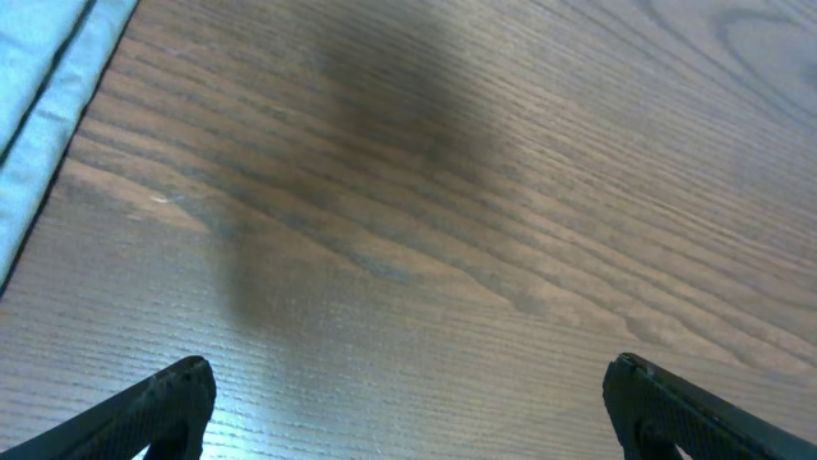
Prompt: in the cam frame, jaws up or down toward the fabric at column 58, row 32
Response: Up

Prompt: How much does the wrist need to advance for the fingertips to be even with the fabric in cm?
Response: 12 centimetres

Prompt: My fingers vs the fabric: how far apart, left to right in cm?
Response: Left 15 centimetres

